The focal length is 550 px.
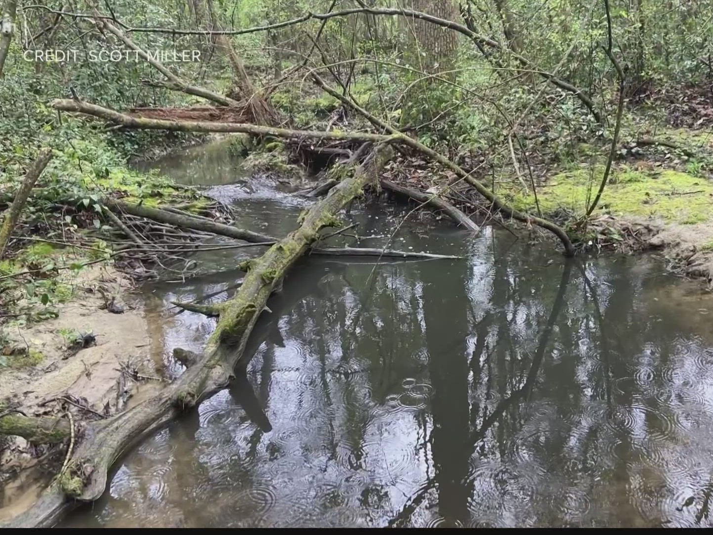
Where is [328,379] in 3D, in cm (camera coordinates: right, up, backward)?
(-21, -87, -432)

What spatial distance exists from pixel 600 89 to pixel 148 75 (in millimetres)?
7586

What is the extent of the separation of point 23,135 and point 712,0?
35.2ft

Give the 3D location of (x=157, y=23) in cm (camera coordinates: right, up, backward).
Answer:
(-346, 427, -996)

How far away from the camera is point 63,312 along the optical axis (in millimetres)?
5101

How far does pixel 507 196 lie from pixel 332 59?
11.1ft

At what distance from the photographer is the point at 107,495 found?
3.20 m

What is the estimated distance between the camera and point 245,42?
38.8 ft

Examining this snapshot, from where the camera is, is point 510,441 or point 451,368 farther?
point 451,368

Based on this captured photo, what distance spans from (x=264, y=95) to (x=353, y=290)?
2.87m

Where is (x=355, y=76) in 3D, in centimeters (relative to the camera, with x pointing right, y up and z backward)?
(-1, 299, -864)

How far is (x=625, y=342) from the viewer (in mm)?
4454

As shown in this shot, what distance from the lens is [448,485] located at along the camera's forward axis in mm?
3081

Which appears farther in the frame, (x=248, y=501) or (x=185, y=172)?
(x=185, y=172)

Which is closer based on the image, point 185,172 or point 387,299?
point 387,299

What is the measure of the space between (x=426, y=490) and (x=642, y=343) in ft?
8.07

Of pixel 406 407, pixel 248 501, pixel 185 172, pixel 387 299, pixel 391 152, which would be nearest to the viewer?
pixel 248 501

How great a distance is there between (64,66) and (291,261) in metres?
5.76

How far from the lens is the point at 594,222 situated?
262 inches

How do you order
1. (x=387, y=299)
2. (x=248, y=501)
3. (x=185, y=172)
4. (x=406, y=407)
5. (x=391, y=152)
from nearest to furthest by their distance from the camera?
1. (x=248, y=501)
2. (x=406, y=407)
3. (x=387, y=299)
4. (x=391, y=152)
5. (x=185, y=172)

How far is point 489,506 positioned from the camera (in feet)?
9.51

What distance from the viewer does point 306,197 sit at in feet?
31.7

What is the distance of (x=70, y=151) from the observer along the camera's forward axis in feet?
22.7
